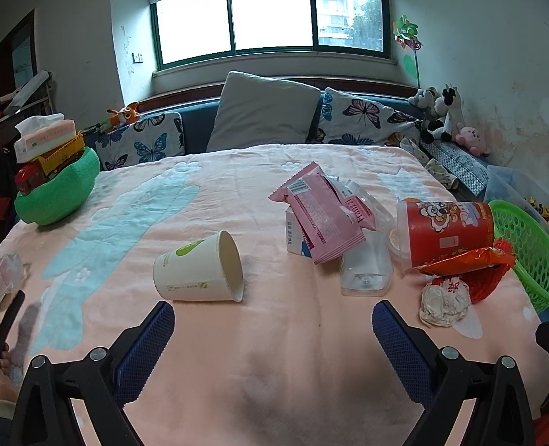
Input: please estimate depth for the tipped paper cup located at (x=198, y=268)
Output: 8.5 inches
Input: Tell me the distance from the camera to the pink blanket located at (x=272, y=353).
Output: 7.8 inches
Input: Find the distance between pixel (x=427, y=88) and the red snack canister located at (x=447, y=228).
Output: 63.4 inches
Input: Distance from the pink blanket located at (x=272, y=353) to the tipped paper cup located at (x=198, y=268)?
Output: 4.1 inches
